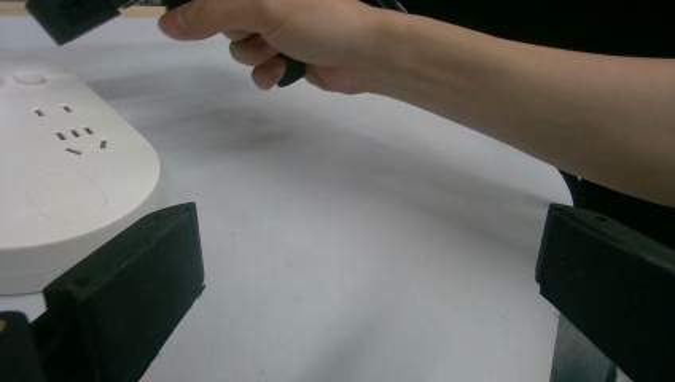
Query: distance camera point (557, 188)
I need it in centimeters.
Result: Around 38.2 centimetres
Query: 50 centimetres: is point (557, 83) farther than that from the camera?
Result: No
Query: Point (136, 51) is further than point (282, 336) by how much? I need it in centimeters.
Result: Around 18.4 centimetres
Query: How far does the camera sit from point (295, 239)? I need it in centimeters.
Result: Around 20.8 centimetres
